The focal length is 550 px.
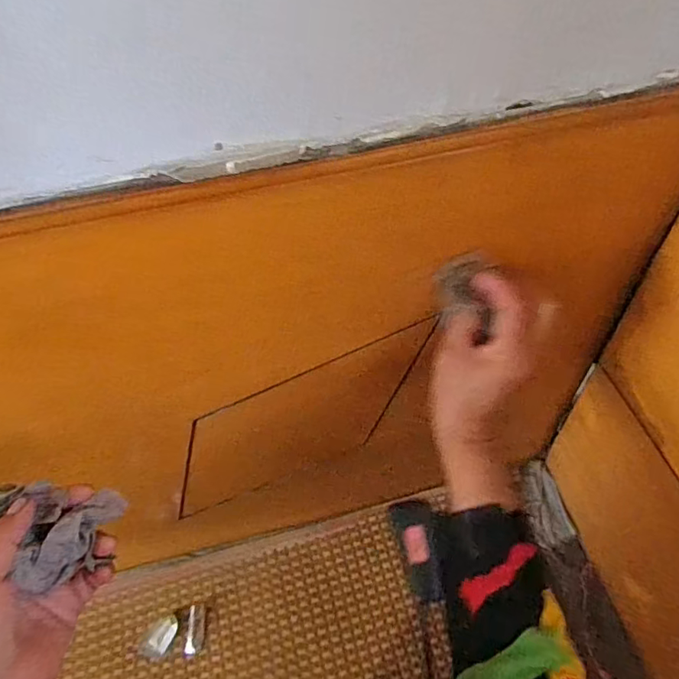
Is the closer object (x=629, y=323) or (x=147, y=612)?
(x=629, y=323)

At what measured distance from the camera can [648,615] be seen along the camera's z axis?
604mm

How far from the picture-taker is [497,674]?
1.165 ft

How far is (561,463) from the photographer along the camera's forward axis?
2.272ft

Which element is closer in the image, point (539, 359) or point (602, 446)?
point (539, 359)

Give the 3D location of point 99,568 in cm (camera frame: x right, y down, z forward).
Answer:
(-15.9, 15.2, 37.2)

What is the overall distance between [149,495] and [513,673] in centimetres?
56.1

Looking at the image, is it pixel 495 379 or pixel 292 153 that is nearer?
pixel 292 153

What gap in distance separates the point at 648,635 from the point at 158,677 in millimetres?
577

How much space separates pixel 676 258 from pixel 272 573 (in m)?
0.592

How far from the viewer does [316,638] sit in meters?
0.671

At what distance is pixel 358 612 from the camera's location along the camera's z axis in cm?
68.5

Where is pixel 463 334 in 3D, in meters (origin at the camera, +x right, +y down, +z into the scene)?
(0.092, -0.004, 0.396)

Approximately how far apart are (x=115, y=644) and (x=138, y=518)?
152mm

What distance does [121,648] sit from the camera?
27.13 inches

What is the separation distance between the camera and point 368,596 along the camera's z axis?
694 mm

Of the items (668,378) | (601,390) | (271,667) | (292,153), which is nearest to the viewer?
(292,153)

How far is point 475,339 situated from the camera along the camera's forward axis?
0.393m

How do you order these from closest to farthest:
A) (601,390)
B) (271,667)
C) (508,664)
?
(508,664), (601,390), (271,667)

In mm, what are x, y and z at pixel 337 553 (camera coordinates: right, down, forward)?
(-1, 284, 724)

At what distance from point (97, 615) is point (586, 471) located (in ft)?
2.081

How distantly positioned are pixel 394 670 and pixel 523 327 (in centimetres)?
49.0

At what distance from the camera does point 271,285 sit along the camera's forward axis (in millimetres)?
387
